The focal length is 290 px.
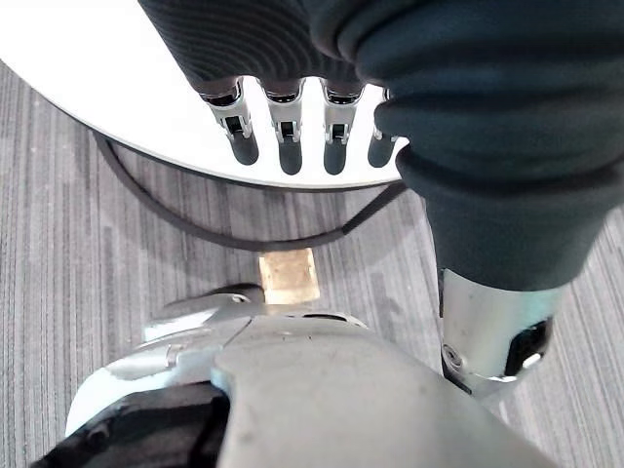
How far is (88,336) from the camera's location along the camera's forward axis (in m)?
0.517

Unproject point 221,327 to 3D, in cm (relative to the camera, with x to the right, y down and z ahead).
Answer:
(-5.4, 4.6, 16.2)

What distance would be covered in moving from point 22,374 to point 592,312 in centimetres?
121.4

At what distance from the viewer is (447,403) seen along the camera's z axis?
94mm

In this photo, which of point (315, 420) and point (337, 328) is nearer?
point (315, 420)

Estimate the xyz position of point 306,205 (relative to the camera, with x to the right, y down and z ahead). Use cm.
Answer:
(-3.0, -8.3, 64.9)

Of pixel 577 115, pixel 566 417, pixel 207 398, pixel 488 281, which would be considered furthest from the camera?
pixel 566 417

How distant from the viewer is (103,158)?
23.04 inches

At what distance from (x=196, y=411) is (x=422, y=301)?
0.623 m

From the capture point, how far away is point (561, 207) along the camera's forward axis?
5.7 cm

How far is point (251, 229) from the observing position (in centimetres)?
61.2

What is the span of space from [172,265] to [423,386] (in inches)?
22.31

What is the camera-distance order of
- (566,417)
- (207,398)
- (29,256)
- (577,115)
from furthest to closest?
(566,417)
(29,256)
(207,398)
(577,115)

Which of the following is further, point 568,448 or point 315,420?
point 568,448

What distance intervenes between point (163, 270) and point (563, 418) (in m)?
0.921

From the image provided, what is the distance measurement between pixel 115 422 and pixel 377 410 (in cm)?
8.1

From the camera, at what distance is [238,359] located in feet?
0.384

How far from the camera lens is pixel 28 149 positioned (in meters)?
0.561

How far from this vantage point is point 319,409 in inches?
3.49

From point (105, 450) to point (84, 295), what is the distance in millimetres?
576

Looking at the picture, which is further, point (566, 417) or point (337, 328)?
point (566, 417)

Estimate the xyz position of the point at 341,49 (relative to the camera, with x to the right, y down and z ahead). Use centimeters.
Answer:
(0.5, -4.3, 6.6)

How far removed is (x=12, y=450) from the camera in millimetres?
460
